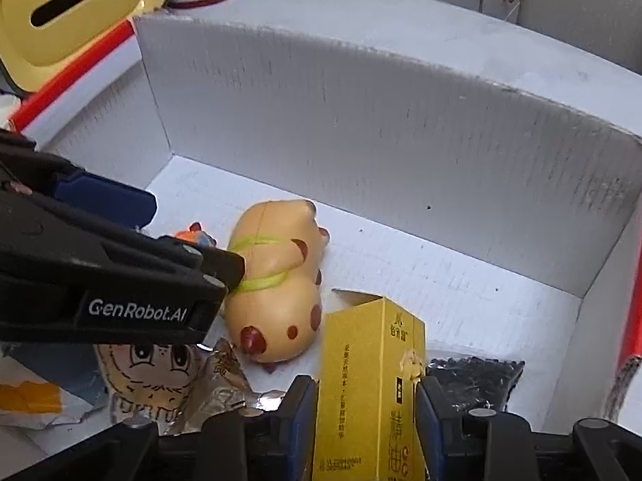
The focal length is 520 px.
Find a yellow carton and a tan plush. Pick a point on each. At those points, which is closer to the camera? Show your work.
Yellow carton: at (372, 345), depth ≈ 18.6 cm
Tan plush: at (274, 314), depth ≈ 21.2 cm
Depths: 18.6 < 21.2
Closer to the camera: yellow carton
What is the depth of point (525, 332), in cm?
24.7
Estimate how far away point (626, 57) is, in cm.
92.8
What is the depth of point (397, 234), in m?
0.281
